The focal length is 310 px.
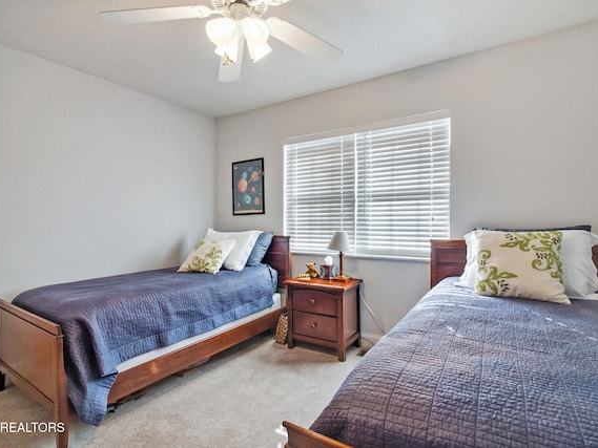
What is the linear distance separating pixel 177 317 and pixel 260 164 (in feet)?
6.38

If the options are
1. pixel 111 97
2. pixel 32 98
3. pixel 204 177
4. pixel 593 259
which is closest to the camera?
pixel 593 259

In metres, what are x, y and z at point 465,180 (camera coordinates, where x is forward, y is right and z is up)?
(2.41, 1.29, 0.33)

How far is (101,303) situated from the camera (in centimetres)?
183

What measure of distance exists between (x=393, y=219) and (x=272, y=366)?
1.57 meters

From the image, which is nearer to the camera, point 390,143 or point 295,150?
point 390,143

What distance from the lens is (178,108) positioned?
11.4ft

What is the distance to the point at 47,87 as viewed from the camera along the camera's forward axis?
2.51 meters

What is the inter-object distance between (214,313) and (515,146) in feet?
8.30

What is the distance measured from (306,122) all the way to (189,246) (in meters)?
1.91

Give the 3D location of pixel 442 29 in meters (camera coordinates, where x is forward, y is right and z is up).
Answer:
(2.08, 0.97, 1.30)

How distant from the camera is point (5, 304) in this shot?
2.01 meters

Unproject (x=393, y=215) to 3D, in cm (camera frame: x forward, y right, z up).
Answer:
(274, 83, 7)

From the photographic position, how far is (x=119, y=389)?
5.96 ft

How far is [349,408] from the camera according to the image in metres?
0.81

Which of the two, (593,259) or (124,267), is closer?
(593,259)

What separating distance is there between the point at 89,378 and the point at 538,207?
9.60 ft

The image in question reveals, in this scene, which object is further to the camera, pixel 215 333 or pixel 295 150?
pixel 295 150

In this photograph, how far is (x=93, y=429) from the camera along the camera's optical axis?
1.75m

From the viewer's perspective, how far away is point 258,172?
354 centimetres

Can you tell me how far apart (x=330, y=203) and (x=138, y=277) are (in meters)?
1.84

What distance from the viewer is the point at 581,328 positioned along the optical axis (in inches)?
46.9

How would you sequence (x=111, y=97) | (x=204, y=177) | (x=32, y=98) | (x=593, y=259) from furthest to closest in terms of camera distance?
(x=204, y=177)
(x=111, y=97)
(x=32, y=98)
(x=593, y=259)
